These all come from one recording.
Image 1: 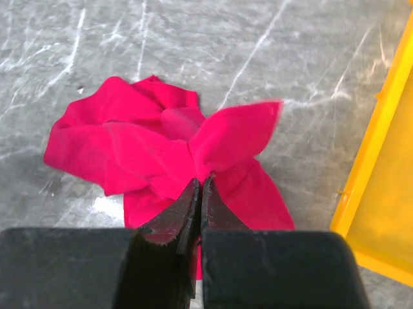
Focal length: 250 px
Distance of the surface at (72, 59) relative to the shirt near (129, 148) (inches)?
8
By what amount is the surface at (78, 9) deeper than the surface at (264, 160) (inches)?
2
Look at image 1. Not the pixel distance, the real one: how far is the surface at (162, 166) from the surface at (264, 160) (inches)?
5
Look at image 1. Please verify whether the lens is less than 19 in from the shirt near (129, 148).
yes
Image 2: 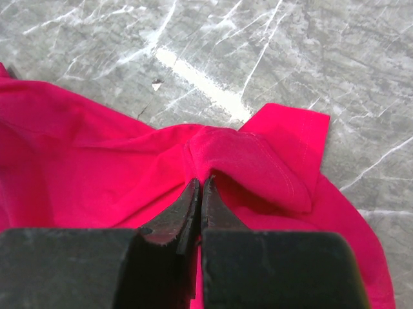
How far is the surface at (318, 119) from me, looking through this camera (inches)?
9
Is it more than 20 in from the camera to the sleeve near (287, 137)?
no
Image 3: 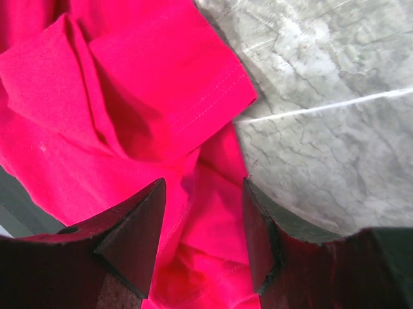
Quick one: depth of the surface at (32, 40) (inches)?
6
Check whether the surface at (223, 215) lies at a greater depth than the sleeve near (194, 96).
yes
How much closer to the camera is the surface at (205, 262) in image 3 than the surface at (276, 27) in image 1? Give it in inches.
5
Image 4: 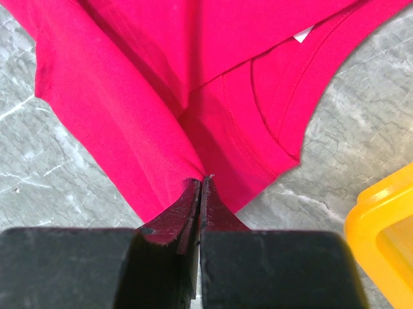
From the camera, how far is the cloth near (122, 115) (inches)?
8
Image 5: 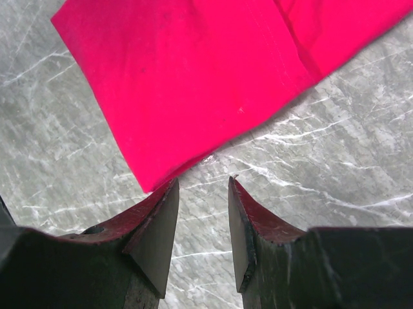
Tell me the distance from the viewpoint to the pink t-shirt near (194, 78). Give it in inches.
10
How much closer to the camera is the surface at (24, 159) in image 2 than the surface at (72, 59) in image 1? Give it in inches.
3
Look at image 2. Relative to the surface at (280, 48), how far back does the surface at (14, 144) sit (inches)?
2
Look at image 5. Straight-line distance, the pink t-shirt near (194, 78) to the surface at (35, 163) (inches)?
10
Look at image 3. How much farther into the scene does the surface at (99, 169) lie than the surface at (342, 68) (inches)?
2
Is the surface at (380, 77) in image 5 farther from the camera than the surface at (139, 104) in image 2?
no
